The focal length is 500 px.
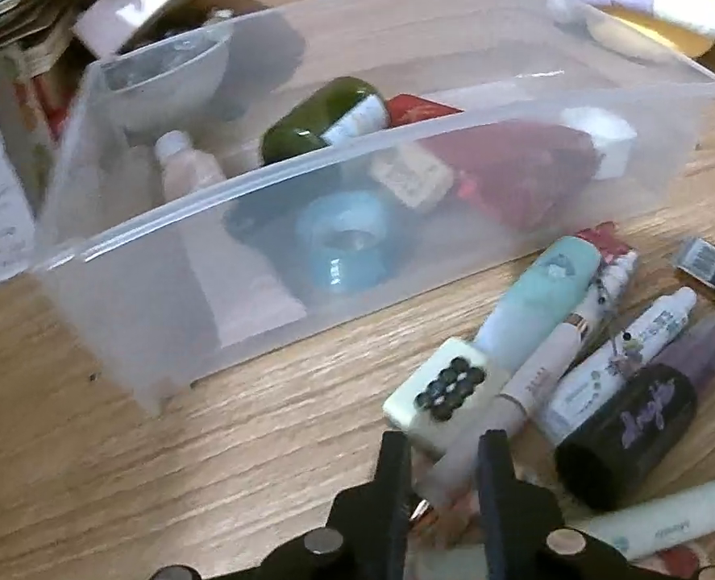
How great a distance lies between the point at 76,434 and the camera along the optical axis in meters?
0.165

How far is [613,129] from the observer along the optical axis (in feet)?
0.511

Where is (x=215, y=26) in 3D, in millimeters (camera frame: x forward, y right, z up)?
(223, -78, 134)

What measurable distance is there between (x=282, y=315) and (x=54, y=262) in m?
0.079

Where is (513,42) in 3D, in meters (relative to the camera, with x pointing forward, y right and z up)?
(0.286, 0.095, 0.165)

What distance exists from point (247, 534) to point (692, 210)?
0.246 m

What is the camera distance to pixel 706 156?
24.1 cm

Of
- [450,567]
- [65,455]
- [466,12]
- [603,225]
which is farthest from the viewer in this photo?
[466,12]

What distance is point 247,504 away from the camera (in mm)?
143

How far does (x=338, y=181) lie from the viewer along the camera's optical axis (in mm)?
133

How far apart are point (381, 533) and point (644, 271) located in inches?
6.57

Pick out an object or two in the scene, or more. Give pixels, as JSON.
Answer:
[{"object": "slim pink tube", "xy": [488, 422]}]

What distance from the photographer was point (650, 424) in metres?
0.117

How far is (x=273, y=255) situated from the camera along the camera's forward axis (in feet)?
0.474

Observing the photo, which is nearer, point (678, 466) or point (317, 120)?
point (678, 466)

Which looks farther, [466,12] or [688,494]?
[466,12]

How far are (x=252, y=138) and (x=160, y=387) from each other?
0.550 feet

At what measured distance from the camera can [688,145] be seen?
0.181 metres
